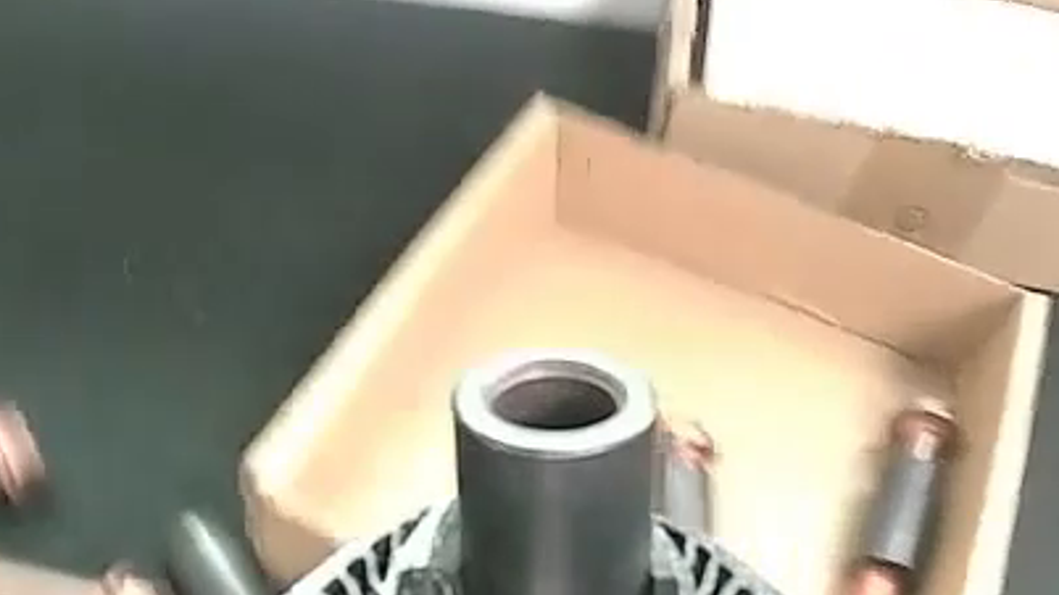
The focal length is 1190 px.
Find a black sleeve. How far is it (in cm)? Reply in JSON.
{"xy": [557, 498], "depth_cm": 11.0}
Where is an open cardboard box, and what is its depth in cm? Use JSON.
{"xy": [983, 488], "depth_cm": 28.9}
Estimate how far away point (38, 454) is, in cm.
29.0
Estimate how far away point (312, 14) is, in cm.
42.9
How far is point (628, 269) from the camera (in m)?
0.361
